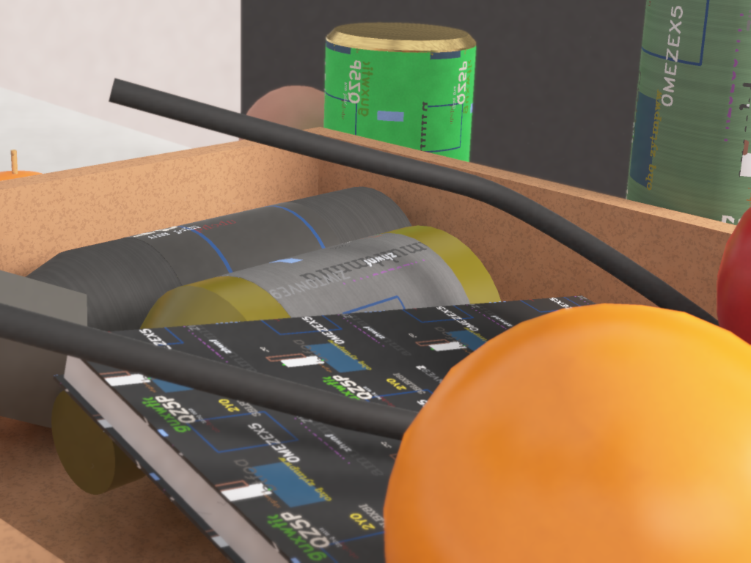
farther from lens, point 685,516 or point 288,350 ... Point 288,350.
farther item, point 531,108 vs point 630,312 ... Point 531,108.
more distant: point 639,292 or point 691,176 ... Point 691,176.
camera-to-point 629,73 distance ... 107 in.
